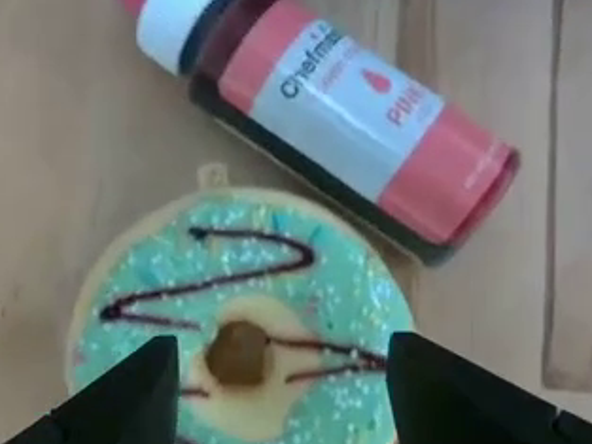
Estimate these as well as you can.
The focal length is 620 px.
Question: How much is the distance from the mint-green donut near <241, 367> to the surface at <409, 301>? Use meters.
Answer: 0.053

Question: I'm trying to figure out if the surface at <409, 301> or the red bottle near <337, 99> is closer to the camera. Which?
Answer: red bottle near <337, 99>

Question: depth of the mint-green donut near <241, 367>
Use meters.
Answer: 0.136

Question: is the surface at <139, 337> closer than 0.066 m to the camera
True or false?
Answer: False.

